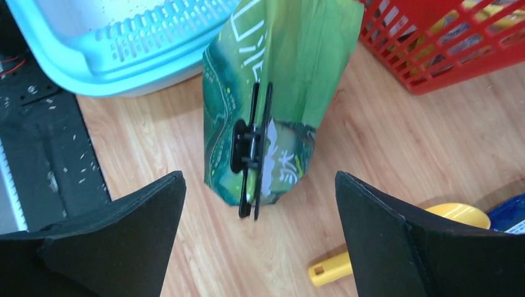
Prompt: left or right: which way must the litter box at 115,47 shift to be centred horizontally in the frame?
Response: right

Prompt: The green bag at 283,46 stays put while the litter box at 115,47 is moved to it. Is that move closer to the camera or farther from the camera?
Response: closer

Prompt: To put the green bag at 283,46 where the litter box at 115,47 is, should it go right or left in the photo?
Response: left

